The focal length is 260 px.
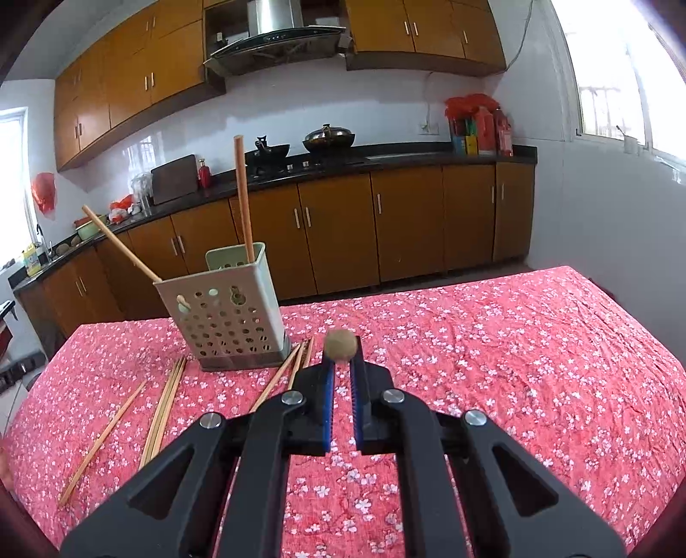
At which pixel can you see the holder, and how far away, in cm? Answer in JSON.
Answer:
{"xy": [223, 311], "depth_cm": 27.2}

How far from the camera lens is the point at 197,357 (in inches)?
11.87

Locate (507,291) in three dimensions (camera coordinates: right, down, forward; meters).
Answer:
(0.283, 0.021, 0.392)

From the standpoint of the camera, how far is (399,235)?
146.3cm

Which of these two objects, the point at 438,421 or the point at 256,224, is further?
the point at 256,224

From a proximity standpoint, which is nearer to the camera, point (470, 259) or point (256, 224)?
point (256, 224)

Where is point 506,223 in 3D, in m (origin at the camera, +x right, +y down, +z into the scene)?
(1.081, -0.363, 1.479)

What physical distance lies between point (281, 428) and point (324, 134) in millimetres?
1554

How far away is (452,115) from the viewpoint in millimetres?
1552

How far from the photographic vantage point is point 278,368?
313 mm

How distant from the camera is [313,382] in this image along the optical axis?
0.09m

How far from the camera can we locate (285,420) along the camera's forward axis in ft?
0.23

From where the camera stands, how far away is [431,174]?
131.3 centimetres

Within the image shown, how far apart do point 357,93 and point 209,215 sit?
1303 mm

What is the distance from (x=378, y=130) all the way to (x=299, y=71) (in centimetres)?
73.1

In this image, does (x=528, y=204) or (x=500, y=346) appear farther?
(x=528, y=204)

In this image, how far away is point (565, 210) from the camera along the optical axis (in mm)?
1149

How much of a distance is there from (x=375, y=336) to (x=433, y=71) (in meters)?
2.11
